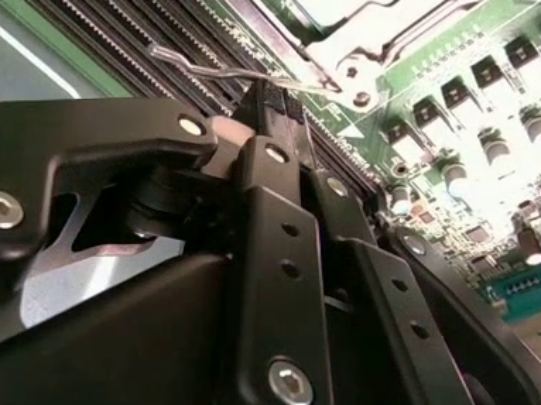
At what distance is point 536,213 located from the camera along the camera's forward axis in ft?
0.692

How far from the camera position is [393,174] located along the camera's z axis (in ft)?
0.664

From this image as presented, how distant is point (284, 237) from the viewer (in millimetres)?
95

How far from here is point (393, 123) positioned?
0.189m

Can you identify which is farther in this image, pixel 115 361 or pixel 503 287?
pixel 503 287

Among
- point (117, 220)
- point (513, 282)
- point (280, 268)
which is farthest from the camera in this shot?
point (513, 282)

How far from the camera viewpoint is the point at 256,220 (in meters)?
0.095

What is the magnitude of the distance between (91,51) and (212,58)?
0.126 ft

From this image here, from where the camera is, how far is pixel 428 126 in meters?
0.181

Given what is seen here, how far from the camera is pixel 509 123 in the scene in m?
0.187

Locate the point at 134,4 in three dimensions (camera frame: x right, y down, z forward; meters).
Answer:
(-0.040, -0.058, 0.163)

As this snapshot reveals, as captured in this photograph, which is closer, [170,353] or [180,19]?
[170,353]

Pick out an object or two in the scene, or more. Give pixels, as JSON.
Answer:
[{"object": "thin wire lever", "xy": [188, 62]}]

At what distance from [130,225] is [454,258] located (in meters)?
0.154

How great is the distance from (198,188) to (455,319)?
0.190 feet

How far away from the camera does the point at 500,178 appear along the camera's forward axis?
0.201m

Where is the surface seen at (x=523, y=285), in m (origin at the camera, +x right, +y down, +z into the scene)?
(0.100, 0.033, 0.228)

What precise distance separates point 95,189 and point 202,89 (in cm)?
8.9
